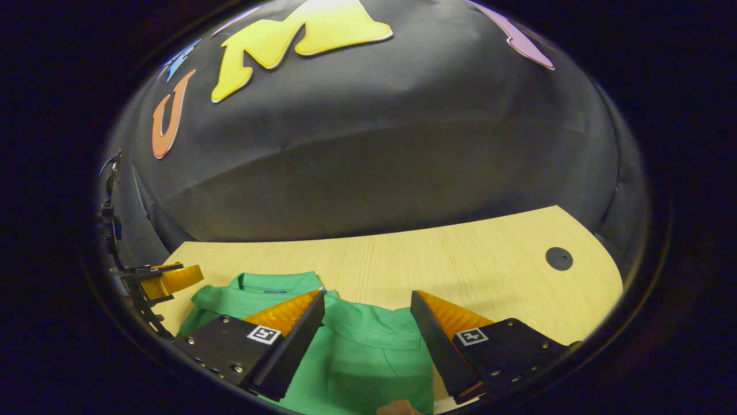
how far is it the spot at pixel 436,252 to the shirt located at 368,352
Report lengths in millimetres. 160 millimeters
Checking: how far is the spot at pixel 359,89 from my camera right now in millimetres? 186 millimeters
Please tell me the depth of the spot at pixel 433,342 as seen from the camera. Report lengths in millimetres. 77 millimeters
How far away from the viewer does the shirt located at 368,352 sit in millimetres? 126 millimeters
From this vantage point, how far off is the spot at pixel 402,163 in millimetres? 240 millimeters
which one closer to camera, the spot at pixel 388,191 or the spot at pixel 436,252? the spot at pixel 436,252
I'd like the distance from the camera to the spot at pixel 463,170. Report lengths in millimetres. 240 millimeters
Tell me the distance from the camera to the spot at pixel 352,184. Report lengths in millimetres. 260 millimeters
